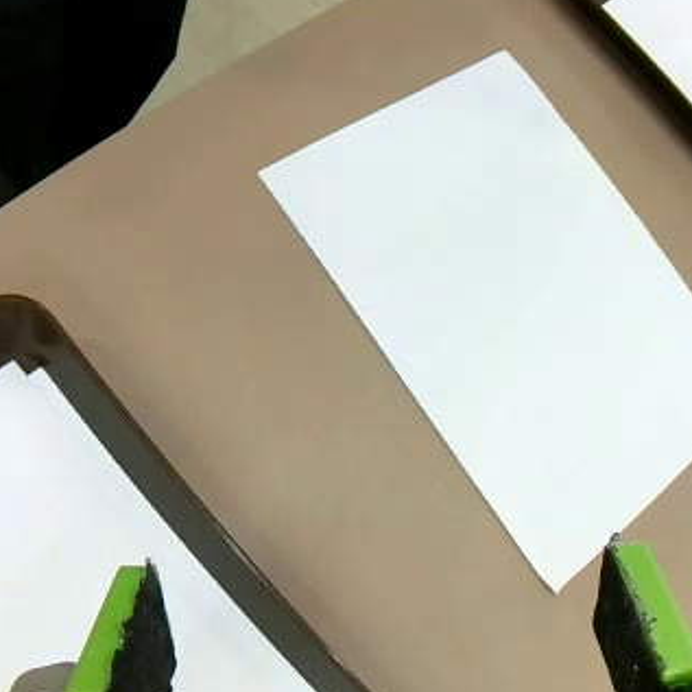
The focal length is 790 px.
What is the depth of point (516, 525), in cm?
42.7
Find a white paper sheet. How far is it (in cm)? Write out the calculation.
Location: (509, 284)
Endpoints: (388, 110), (657, 495)
Span in pixels = sqrt((657 - 388)**2 + (495 - 110)**2) = 470 px
Real span ~ 29.4 cm
Depth = focal length * real span / span in pixels = 790 * 29.4 / 470 = 49.4 cm
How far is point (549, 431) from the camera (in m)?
0.45
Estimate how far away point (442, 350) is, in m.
0.45
